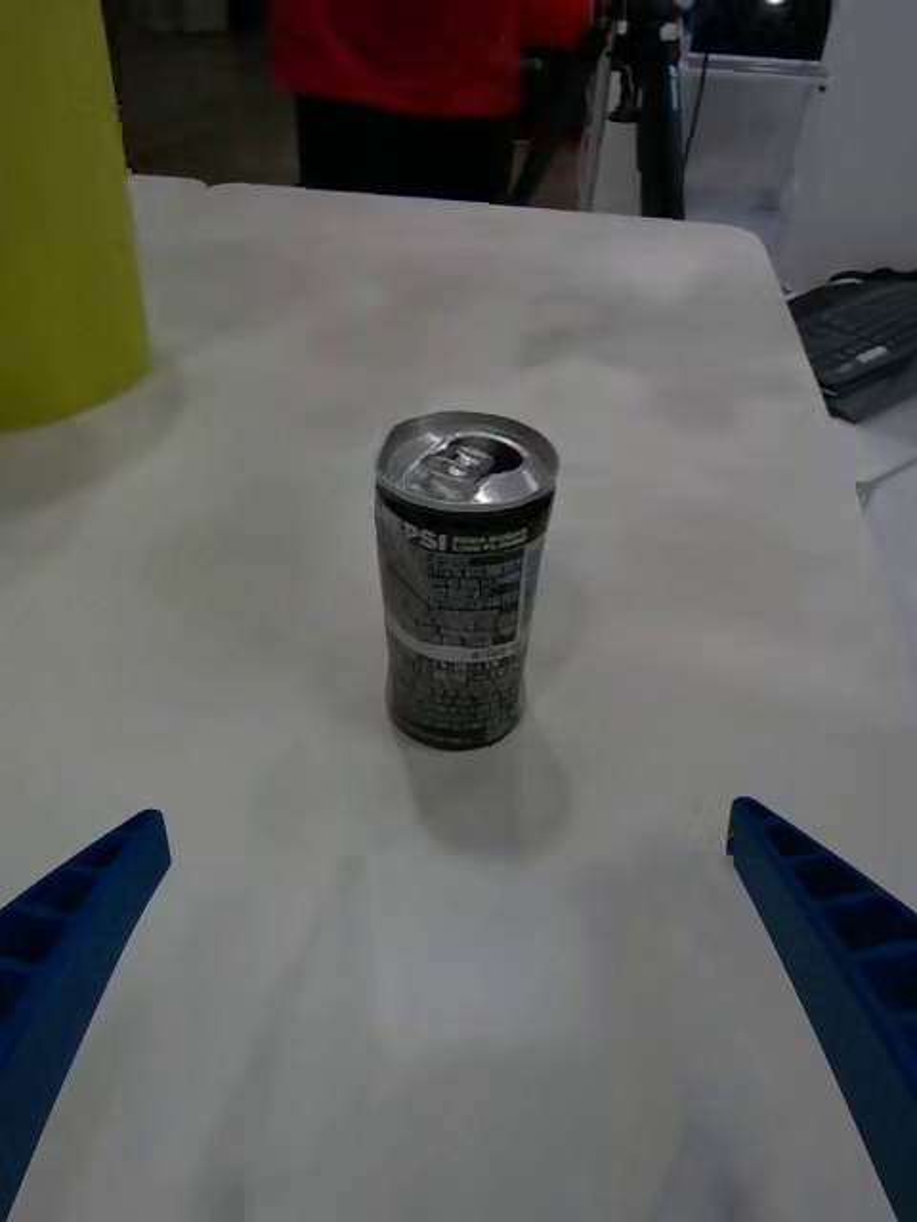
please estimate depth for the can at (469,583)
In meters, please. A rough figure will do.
Roughly 0.21 m.
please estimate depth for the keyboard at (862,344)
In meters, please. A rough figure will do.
Roughly 0.93 m.
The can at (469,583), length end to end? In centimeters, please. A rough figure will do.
Roughly 11 cm.
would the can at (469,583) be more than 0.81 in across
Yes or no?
Yes.
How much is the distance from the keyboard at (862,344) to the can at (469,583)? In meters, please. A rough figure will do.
Roughly 0.94 m.
